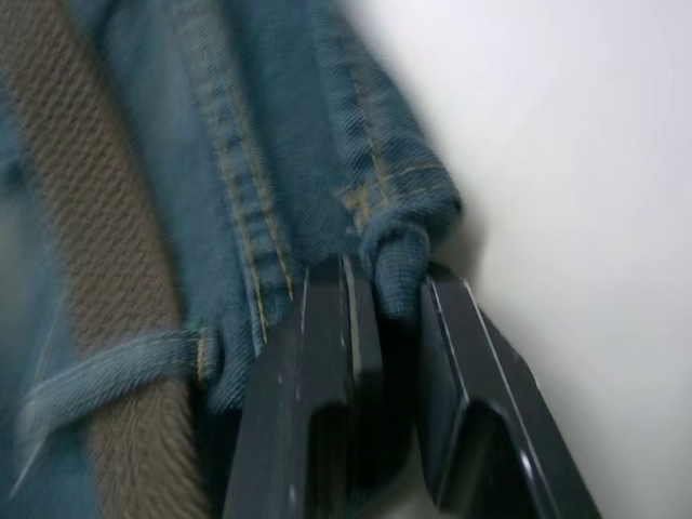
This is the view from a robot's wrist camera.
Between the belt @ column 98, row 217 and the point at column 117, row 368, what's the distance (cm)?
4.0 centimeters
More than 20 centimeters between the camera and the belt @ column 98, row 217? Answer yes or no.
No
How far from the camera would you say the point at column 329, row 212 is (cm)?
9.5 centimeters
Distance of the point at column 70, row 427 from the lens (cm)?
8.8 centimeters
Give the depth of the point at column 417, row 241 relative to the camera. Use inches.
3.1 inches
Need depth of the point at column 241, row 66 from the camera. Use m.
0.107 meters
